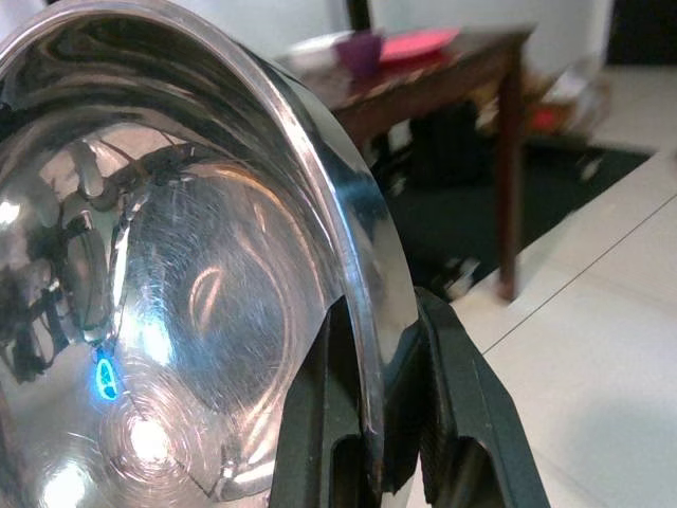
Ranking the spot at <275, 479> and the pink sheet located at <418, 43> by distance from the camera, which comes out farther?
The pink sheet located at <418, 43>

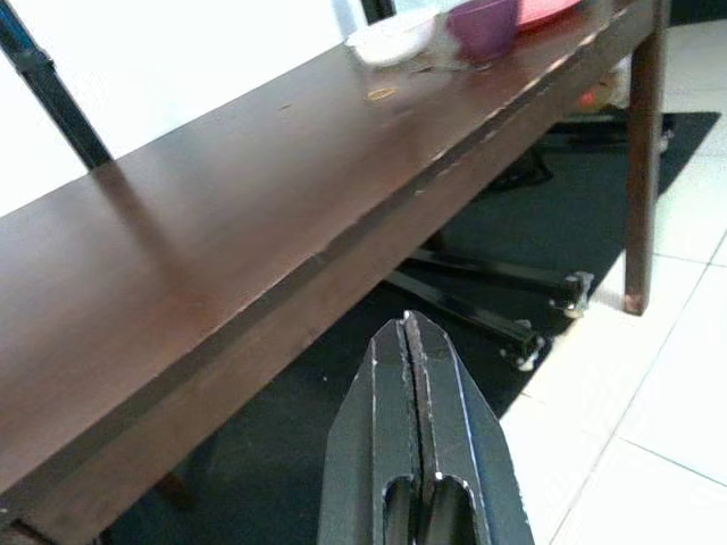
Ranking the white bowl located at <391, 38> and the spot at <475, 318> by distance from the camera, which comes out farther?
The spot at <475, 318>

